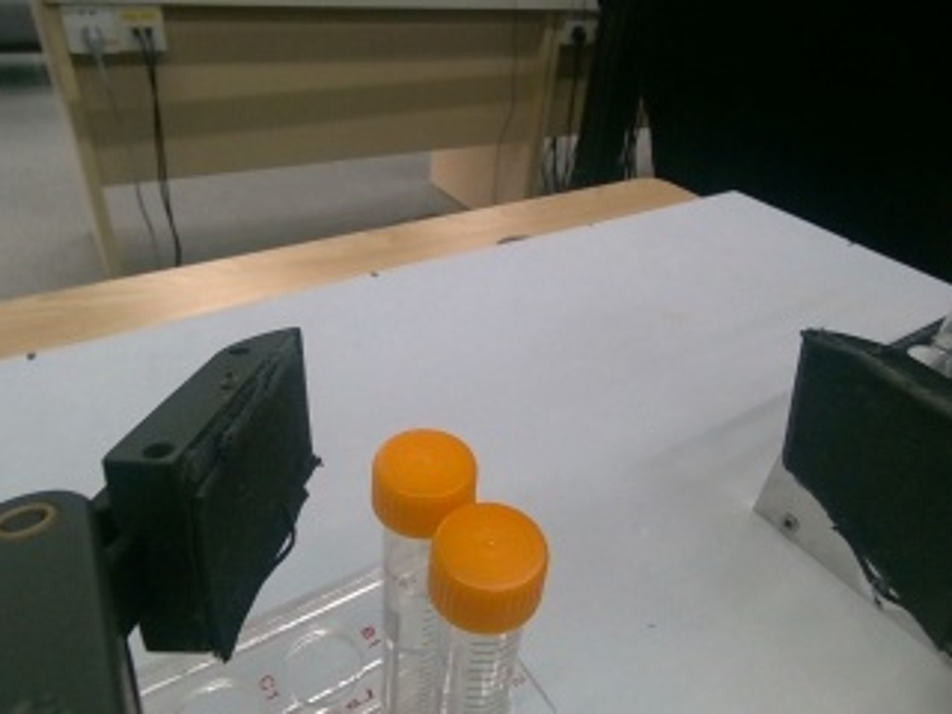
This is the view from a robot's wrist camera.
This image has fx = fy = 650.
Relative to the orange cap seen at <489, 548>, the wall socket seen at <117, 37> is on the left in the image.
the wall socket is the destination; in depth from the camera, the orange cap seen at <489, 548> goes farther
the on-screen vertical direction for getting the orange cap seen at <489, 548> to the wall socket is up
